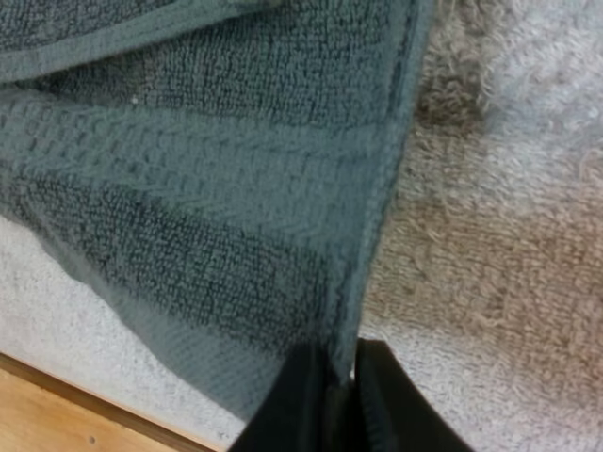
Seen from the camera, the spot at pixel (x=234, y=117) lies at a depth of 5.7 in.
The z-distance from the camera to the towel at (x=208, y=188) is 5.9 in.
Measured from the camera, the spot at pixel (x=382, y=293) is 6.4 in away.
The direct distance between the towel at (x=208, y=188) and the spot at pixel (x=347, y=57) works out to 1.9 in.
Of the two, the spot at pixel (x=93, y=310) and the spot at pixel (x=494, y=184), the farther is the spot at pixel (x=93, y=310).
